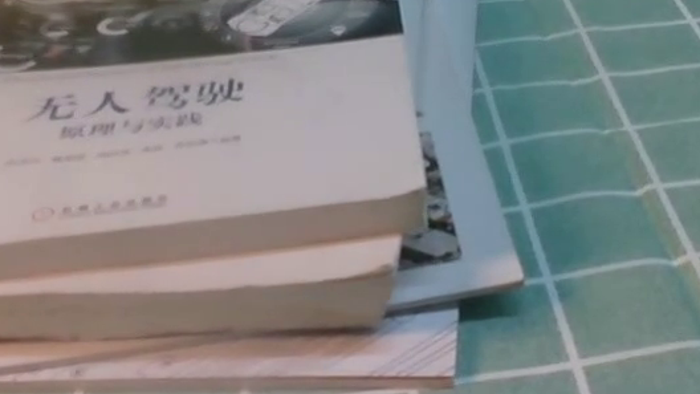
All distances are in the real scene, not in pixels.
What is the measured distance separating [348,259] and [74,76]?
0.424ft

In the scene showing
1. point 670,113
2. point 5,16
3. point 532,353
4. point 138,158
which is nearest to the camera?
point 532,353

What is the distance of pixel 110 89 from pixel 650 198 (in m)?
0.167

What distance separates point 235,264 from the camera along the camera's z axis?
312 millimetres

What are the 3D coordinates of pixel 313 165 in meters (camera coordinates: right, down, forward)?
(-0.010, -0.009, 0.326)

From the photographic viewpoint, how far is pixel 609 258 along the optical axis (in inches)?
12.98

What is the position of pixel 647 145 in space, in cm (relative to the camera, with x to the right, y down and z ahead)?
(9.4, -1.6, 37.1)

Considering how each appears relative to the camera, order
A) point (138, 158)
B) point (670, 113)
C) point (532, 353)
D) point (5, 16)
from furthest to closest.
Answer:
point (5, 16) → point (670, 113) → point (138, 158) → point (532, 353)

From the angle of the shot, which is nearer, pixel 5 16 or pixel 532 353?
pixel 532 353

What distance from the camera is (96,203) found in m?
0.327

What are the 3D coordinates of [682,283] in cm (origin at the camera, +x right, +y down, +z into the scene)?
(8.9, 2.3, 31.7)

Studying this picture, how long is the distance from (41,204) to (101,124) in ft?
0.131

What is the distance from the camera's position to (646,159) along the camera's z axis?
365mm

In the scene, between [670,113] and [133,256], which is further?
[670,113]

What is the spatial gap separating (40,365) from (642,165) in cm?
18.2

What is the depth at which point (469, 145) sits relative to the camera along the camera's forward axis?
35.3cm

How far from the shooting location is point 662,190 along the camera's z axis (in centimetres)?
35.1

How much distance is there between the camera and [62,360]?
32.3cm

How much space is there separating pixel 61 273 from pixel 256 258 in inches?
1.99

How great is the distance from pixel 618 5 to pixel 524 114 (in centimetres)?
8.3

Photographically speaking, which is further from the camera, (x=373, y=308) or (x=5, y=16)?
(x=5, y=16)

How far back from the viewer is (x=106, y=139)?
35.4cm

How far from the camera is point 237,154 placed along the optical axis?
13.27 inches
